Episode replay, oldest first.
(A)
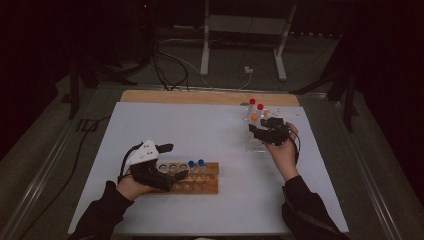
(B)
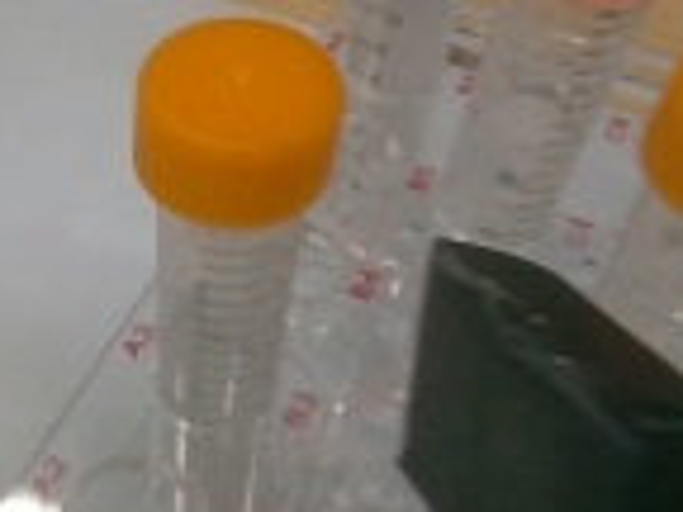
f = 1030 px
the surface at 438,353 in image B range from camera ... 9.9 centimetres
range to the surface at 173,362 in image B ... 12.8 centimetres
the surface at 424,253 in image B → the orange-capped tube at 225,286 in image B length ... 5.2 centimetres
